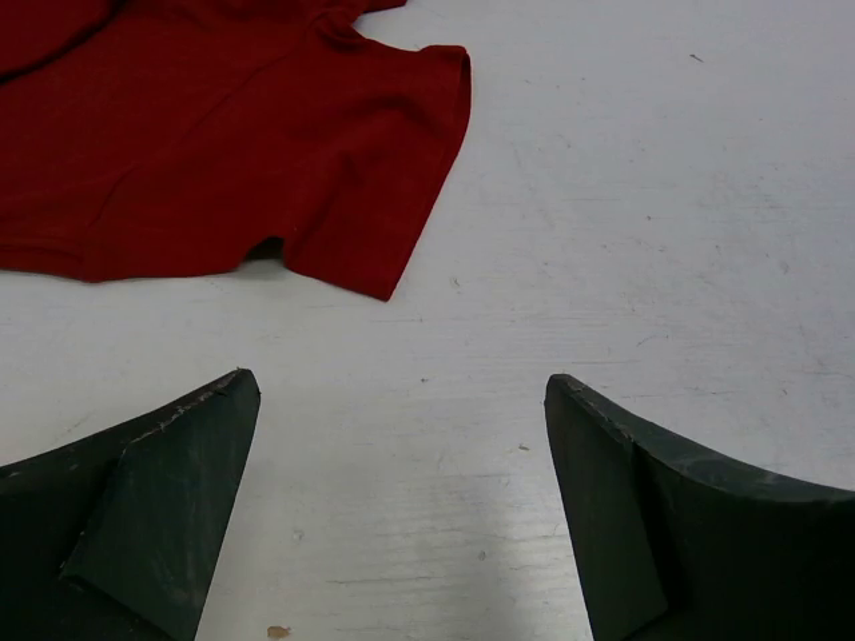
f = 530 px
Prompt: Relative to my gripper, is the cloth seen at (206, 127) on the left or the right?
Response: Left.

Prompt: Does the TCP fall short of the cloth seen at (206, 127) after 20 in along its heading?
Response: No.

